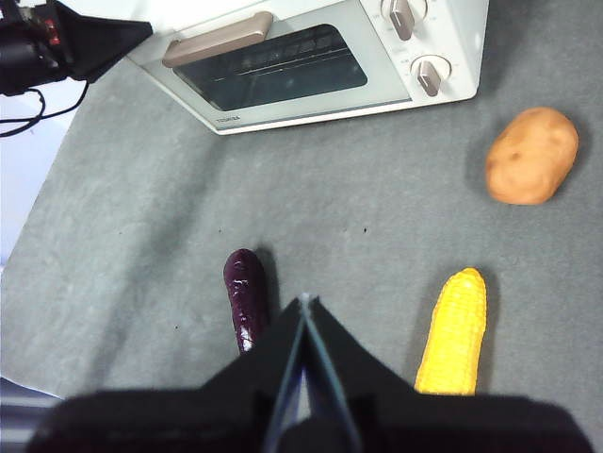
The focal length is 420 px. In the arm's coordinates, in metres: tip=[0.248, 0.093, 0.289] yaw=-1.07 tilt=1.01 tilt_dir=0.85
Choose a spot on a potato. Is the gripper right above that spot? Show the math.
Potato: at (532, 157)
Going straight down, the gripper lands at: (471, 417)
Gap right in the picture ≈ 0.093 m
Gap up in the picture ≈ 0.180 m
Picture right, in the arm's axes = (cos(yaw), sin(yaw)) = (cos(-1.07), sin(-1.07)) = (0.480, -0.877)
Picture up, in the arm's axes = (-sin(yaw), cos(yaw)) = (0.877, 0.480)
Move = gap right × picture right + gap up × picture up = 0.093 × (0.480, -0.877) + 0.180 × (0.877, 0.480) = (0.203, 0.005) m
Target = tip + move = (0.248, 0.093) + (0.203, 0.005) = (0.451, 0.098) m
Distance to move = √(0.203² + 0.005²) = 0.203 m
Lined up (within 0.02 m)? 0.203 ≥ 0.02, so no
